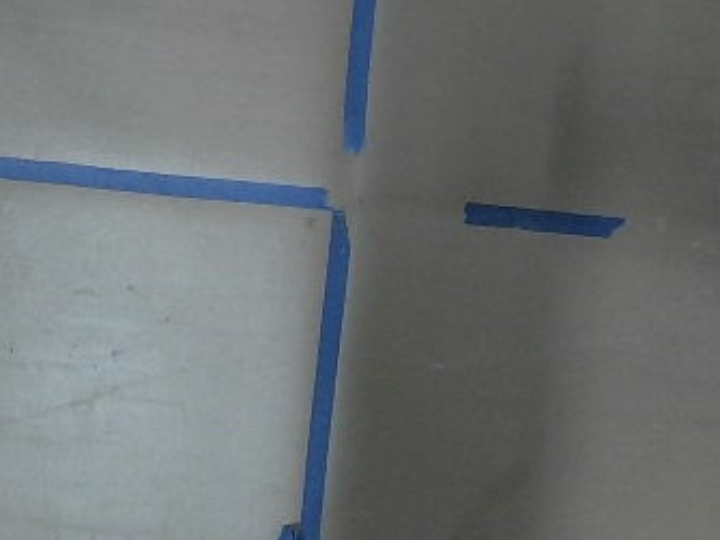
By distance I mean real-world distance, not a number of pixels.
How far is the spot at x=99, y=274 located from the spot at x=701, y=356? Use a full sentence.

The spot at x=99, y=274 and the spot at x=701, y=356 are 28.5 cm apart.

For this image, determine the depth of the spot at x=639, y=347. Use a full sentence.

The distance between the lens and the spot at x=639, y=347 is 47.5 cm.

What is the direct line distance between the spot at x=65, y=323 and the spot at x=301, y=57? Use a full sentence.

The spot at x=301, y=57 lies at a distance from the spot at x=65, y=323 of about 16.7 cm.

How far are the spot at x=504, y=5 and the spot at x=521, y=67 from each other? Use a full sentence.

Measured point to point, the spot at x=504, y=5 and the spot at x=521, y=67 are 2.9 cm apart.

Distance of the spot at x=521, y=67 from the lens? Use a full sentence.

As far as I can tell, the spot at x=521, y=67 is 44.9 cm from the camera.

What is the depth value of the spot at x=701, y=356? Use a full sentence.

The range from the camera to the spot at x=701, y=356 is 47.7 cm.

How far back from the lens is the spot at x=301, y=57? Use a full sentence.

The camera sees the spot at x=301, y=57 at a depth of 44.5 cm.

